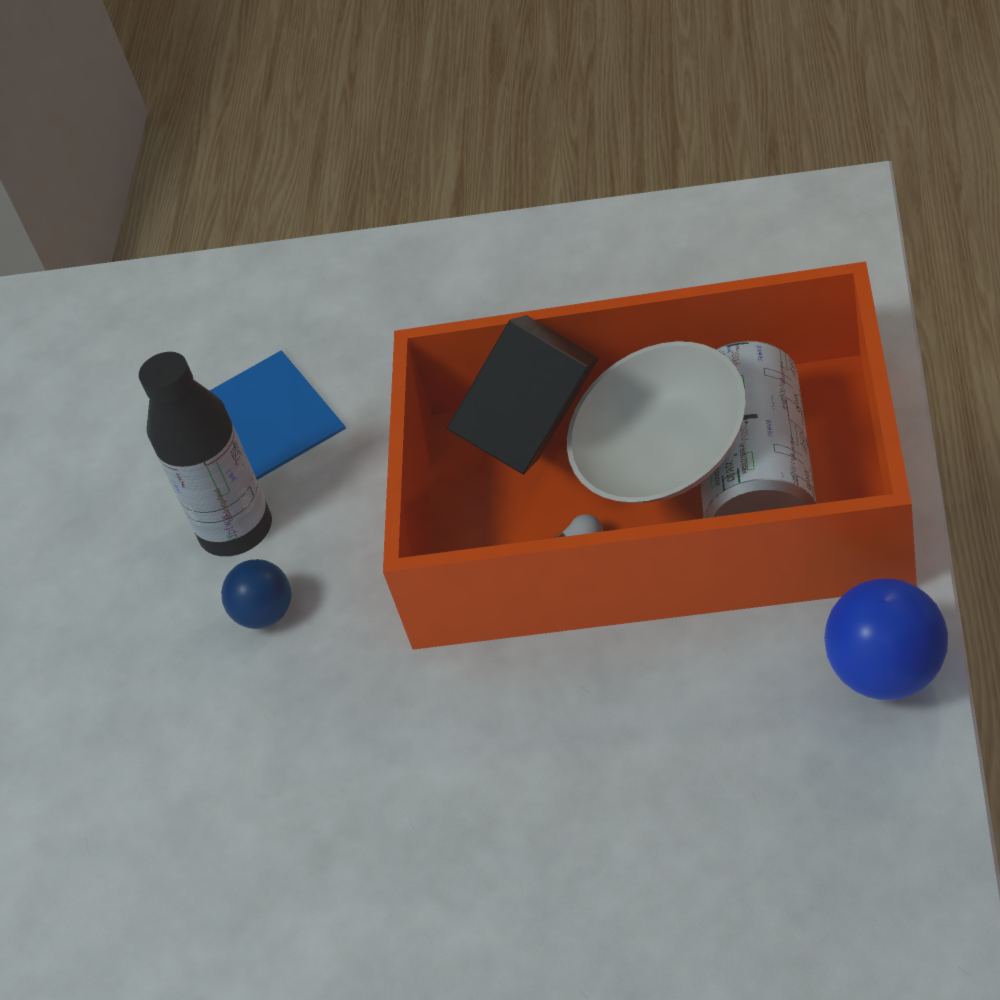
Distance from the spot at pixel (326, 369) to the spot at pixel (798, 360), in meters? Leave out the unit. 0.33
how far away is the ball near (256, 594) from the camera in this shot
Answer in meters. Leave out the unit. 1.19
Depth of the bottle near (203, 458) from the viewer, in meters? Leave out the unit. 1.20
Is the spot at pixel (255, 399) nearer the camera than the spot at pixel (322, 797) is? Return a boolean. False
